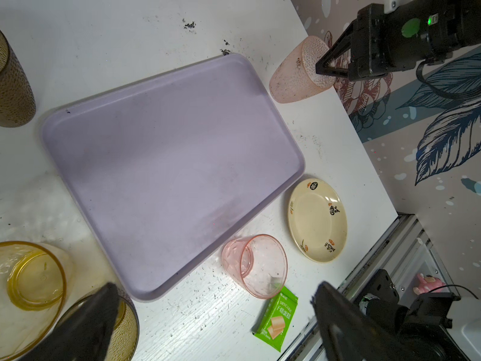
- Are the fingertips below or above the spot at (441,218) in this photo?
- Below.
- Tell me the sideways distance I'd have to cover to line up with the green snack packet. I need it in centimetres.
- Right: 8.9 centimeters.
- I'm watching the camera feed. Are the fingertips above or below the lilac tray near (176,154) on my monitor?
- Below.
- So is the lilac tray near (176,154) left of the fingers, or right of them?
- Left.
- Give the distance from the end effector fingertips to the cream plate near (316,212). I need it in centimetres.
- ~38.2 centimeters.
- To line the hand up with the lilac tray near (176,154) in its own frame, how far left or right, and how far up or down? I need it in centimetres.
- Left: 6.1 centimeters; down: 3.2 centimeters.
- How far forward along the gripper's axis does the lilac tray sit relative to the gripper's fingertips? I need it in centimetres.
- ~24.8 centimeters.
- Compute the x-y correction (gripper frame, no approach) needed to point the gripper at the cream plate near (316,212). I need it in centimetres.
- Right: 20.9 centimeters; down: 16.1 centimeters.
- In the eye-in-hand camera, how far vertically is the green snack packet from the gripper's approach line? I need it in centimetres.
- Down: 25.3 centimeters.
